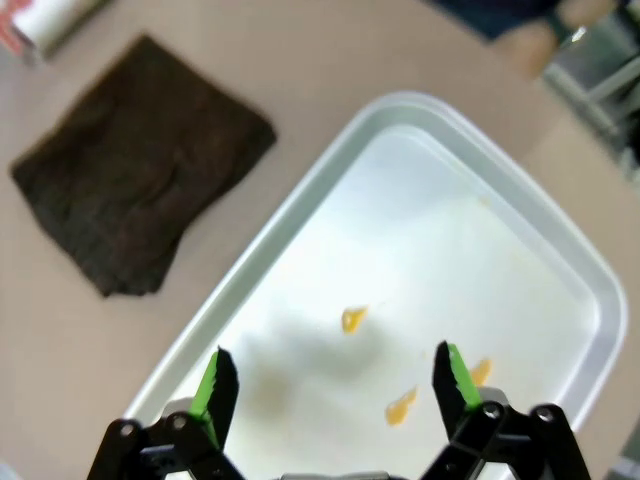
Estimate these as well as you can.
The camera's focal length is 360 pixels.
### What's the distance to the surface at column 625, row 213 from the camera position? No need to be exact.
28 centimeters

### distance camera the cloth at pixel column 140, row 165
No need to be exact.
23 centimeters

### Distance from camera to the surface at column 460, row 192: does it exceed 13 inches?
no

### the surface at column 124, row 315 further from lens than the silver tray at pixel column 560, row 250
no

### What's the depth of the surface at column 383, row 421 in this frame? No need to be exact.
23 centimeters

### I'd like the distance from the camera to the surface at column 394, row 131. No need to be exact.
26 centimeters

